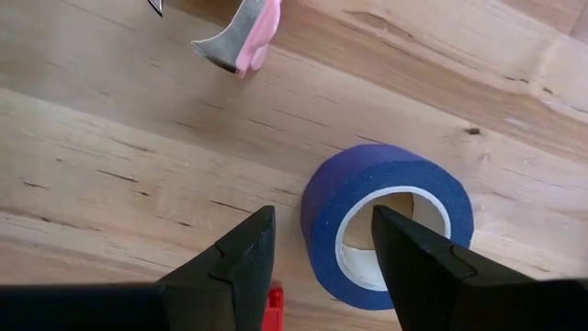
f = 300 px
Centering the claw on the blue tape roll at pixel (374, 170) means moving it 1.3 cm right and 2.1 cm up.
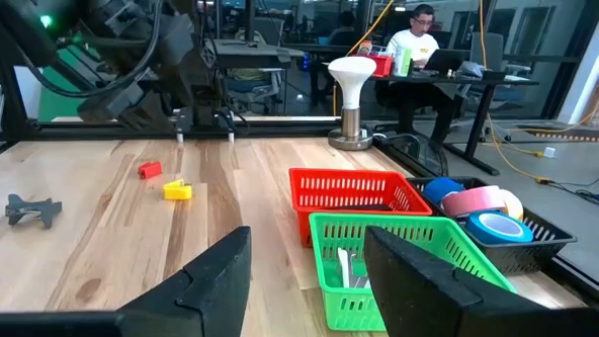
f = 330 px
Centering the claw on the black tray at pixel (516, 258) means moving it 23.1 cm right and 13.5 cm down.
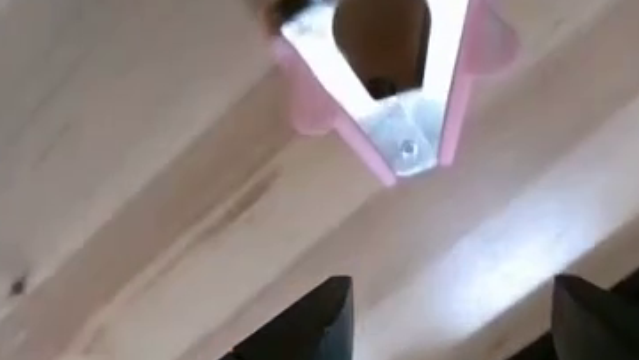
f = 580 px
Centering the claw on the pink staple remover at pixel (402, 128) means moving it 1.1 cm left and 2.6 cm up.
